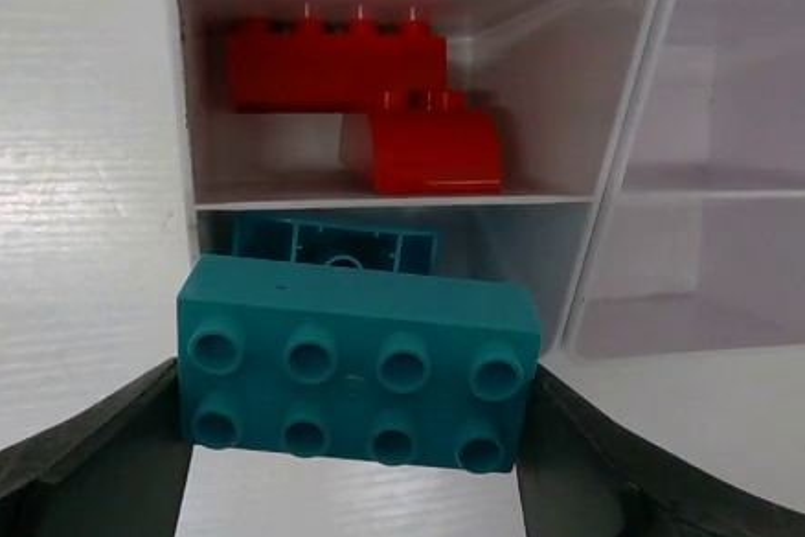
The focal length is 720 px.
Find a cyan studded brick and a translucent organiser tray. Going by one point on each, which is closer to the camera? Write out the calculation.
Cyan studded brick: pixel (355, 365), depth ~ 12.7 cm
Translucent organiser tray: pixel (640, 89), depth ~ 15.4 cm
Depths: 12.7 < 15.4
Closer: cyan studded brick
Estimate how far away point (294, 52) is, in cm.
20.6
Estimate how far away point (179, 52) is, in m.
0.13
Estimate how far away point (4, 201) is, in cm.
22.8
